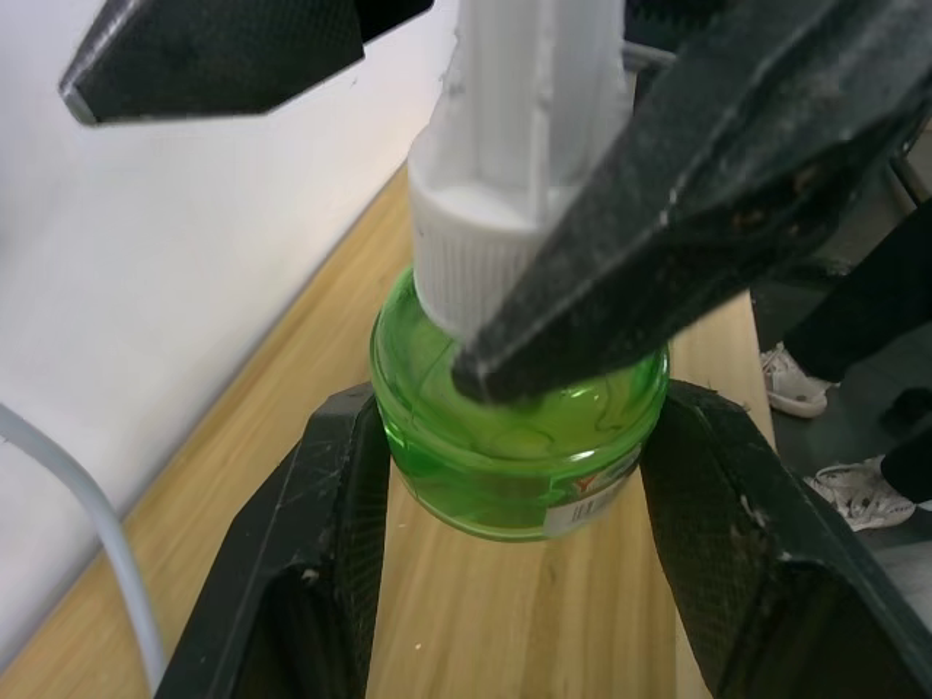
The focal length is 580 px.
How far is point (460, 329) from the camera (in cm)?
6.3
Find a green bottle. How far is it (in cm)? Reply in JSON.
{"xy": [526, 472], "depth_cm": 6.9}
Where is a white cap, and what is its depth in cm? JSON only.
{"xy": [532, 109], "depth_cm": 5.3}
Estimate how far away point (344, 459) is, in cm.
6.8
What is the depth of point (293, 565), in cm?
5.7
